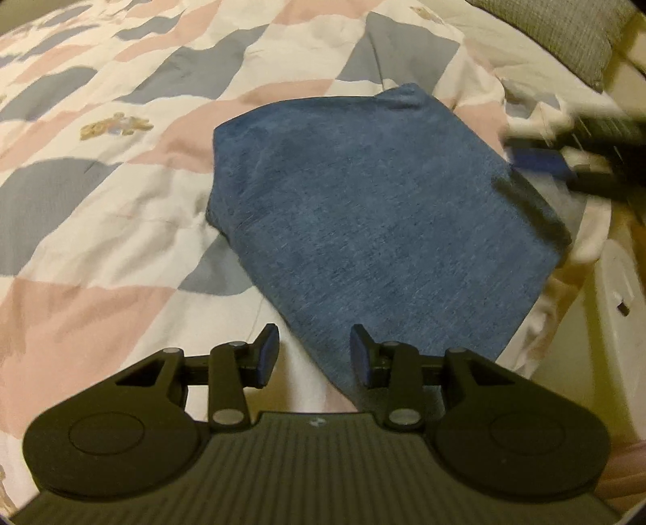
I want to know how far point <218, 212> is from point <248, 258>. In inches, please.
1.5 in

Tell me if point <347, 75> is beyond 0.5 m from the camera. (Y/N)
N

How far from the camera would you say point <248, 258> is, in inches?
7.1 in

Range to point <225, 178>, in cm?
18.9 cm

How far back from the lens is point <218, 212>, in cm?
18.8 cm

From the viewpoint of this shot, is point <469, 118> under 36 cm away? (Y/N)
Y

